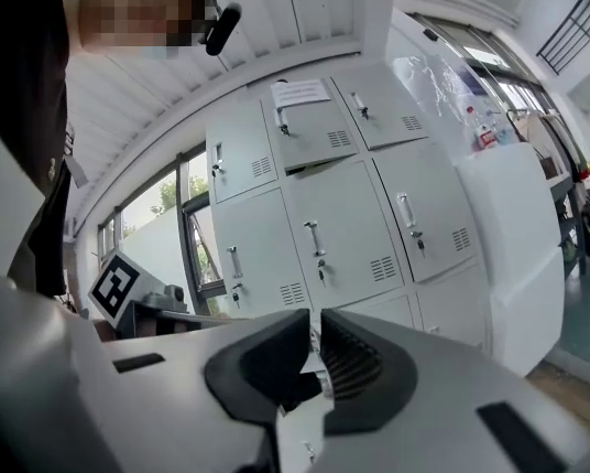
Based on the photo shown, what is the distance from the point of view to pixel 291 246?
0.523 metres

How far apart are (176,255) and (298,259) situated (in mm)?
1599

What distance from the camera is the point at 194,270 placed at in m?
1.448

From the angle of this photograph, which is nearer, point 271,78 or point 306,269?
point 306,269

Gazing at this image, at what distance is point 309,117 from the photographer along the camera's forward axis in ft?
1.690

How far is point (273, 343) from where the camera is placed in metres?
0.075

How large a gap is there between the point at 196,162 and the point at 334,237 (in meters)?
1.893

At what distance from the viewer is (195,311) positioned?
137.1cm

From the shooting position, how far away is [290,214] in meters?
0.529

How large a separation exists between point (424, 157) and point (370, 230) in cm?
33.2

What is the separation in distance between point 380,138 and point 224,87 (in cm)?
152.3

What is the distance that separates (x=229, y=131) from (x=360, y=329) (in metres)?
0.807

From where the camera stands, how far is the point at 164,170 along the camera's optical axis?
68.91 inches

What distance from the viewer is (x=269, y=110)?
58.9 centimetres

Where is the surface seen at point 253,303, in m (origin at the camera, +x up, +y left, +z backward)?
(-0.227, 0.142, -0.542)

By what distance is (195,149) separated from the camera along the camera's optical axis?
1.650 meters

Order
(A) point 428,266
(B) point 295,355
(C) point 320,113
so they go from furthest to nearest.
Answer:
(C) point 320,113, (A) point 428,266, (B) point 295,355

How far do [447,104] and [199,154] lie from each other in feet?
7.079

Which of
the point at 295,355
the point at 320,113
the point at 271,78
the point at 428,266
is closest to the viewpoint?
the point at 295,355

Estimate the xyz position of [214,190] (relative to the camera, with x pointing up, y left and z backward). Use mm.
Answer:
(178, 320, -615)

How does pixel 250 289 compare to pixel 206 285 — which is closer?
pixel 250 289

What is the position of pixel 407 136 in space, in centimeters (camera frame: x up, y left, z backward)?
(35.3, -38.8, -44.6)

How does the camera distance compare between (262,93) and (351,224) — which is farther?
(262,93)
